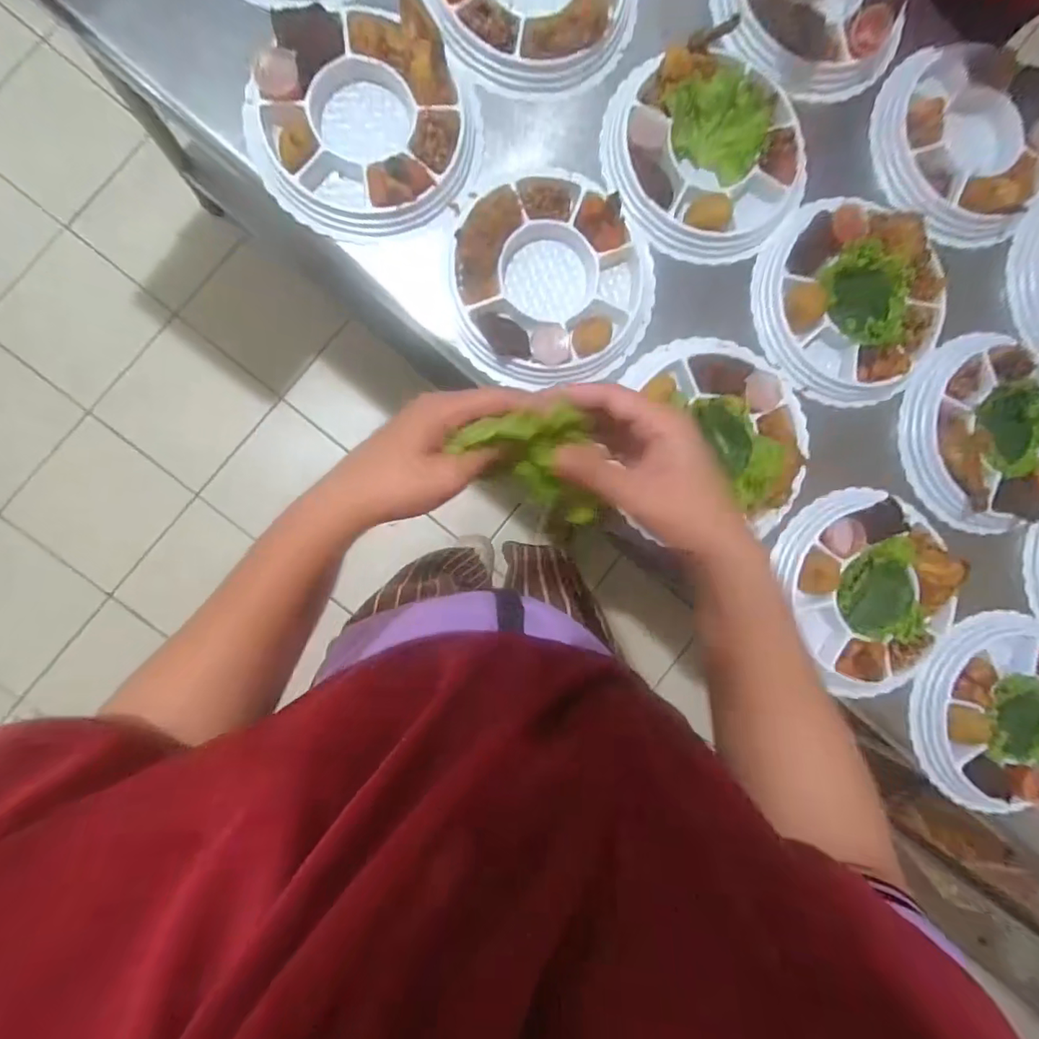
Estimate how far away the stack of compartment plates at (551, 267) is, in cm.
56.8
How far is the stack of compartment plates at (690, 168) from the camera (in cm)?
57.8
